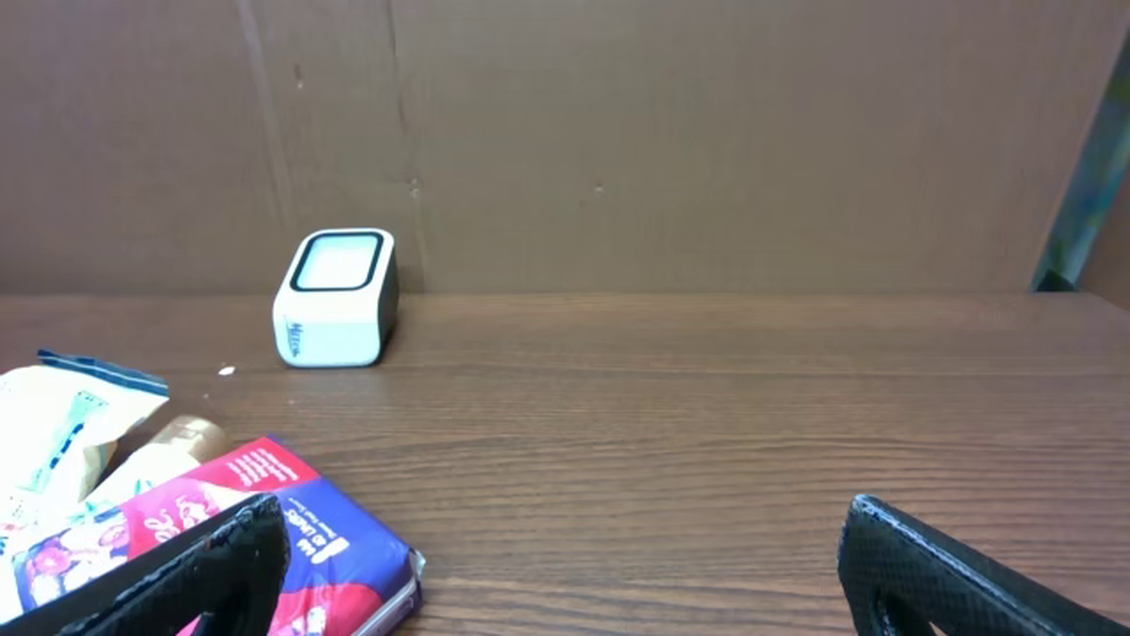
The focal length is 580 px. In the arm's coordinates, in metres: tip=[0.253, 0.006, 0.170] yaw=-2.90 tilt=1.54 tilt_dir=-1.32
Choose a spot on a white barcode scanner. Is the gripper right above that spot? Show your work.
White barcode scanner: at (339, 292)
Spot straight below the gripper: below the picture
Error right in the picture ~ -0.197 m
Error up in the picture ~ 0.380 m
Picture right, in the arm's axes = (cos(yaw), sin(yaw)) = (cos(-2.90), sin(-2.90)) = (-0.971, -0.239)
Picture up, in the arm's axes = (-sin(yaw), cos(yaw)) = (0.239, -0.971)
Move = error right * picture right + error up * picture up = -0.197 * (-0.971, -0.239) + 0.380 * (0.239, -0.971) = (0.282, -0.322) m
Goal = tip + move = (0.253, 0.006) + (0.282, -0.322) = (0.535, -0.316) m
Distance to move = sqrt(0.282**2 + (-0.322)**2) = 0.428 m
Lined up (within 0.02 m)? 0.428 >= 0.02, so no
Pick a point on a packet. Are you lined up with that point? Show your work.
Packet: at (76, 400)
Spot straight below the gripper: below the picture
Error right in the picture ~ -0.307 m
Error up in the picture ~ 0.221 m
Picture right, in the arm's axes = (cos(yaw), sin(yaw)) = (cos(-2.90), sin(-2.90)) = (-0.971, -0.239)
Picture up, in the arm's axes = (-sin(yaw), cos(yaw)) = (0.239, -0.971)
Move = error right * picture right + error up * picture up = -0.307 * (-0.971, -0.239) + 0.221 * (0.239, -0.971) = (0.351, -0.141) m
Goal = tip + move = (0.253, 0.006) + (0.351, -0.141) = (0.604, -0.135) m
Distance to move = sqrt(0.351**2 + (-0.141)**2) = 0.378 m
Lined up (within 0.02 m)? 0.378 >= 0.02, so no
